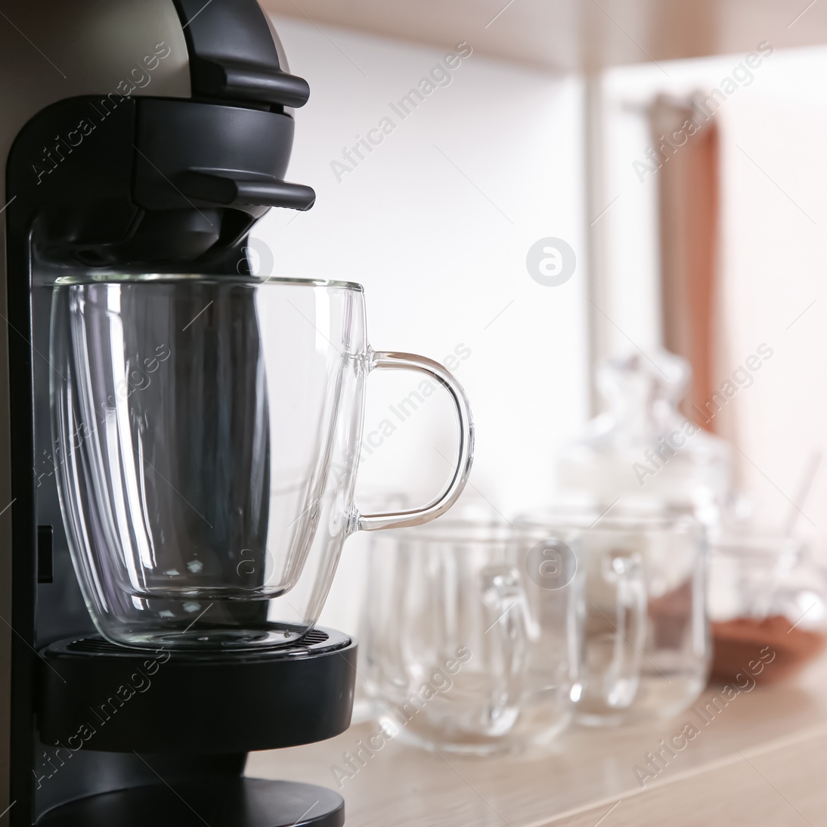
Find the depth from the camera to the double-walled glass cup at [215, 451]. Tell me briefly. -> Roughly 56.2 centimeters.
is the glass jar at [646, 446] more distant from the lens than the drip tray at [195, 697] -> yes
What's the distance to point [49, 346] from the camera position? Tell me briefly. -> Approximately 56.9 centimeters.
